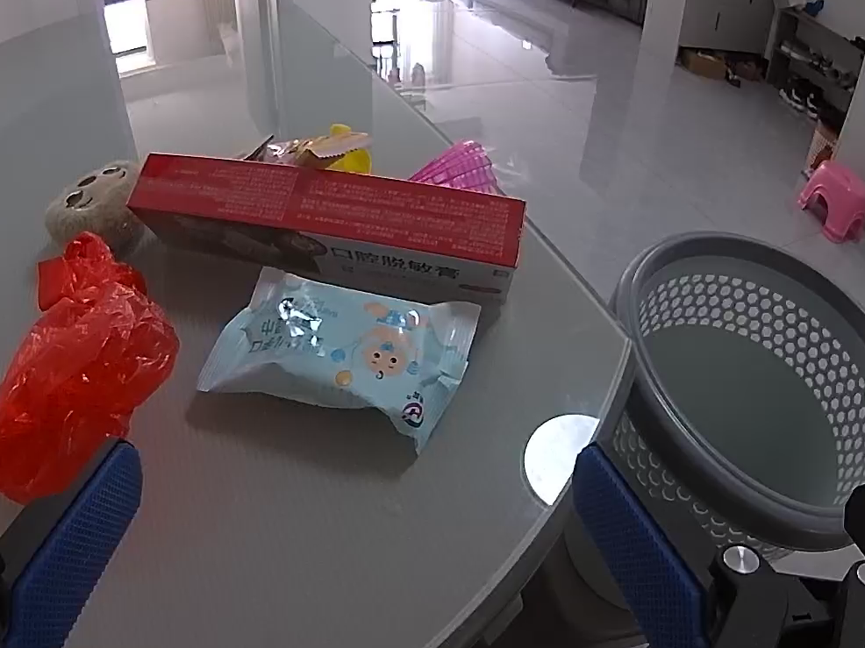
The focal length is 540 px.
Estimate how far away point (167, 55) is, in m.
0.64
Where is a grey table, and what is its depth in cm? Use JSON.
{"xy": [271, 566], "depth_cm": 18.2}
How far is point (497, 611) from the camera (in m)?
0.17
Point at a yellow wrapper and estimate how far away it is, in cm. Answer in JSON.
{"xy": [332, 149], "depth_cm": 26.4}
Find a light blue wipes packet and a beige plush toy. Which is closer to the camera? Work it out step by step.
Light blue wipes packet: pixel (341, 364), depth ≈ 20.9 cm
Beige plush toy: pixel (91, 206), depth ≈ 29.2 cm
Comparison: 20.9 < 29.2
Closer to the camera: light blue wipes packet
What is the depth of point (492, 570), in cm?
17.8
